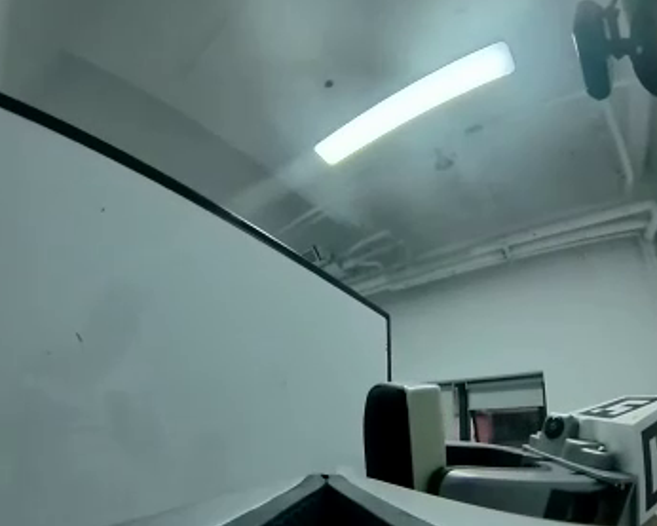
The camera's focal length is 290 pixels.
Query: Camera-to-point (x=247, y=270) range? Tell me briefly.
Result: Somewhere near 50 centimetres.
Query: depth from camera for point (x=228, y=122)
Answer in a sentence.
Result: The camera is 256 centimetres from point (x=228, y=122).
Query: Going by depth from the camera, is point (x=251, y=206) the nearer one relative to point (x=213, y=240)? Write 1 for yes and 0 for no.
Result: 0
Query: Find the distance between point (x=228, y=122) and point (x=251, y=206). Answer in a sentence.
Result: That's roughly 83 centimetres.
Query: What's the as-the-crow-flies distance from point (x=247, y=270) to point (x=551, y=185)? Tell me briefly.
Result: About 294 centimetres, straight-line.
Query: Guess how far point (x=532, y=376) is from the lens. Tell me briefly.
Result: 212 centimetres or so.
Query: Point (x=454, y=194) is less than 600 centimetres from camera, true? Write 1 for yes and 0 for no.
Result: 1
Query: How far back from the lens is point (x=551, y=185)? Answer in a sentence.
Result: It's roughly 231 centimetres from the lens.
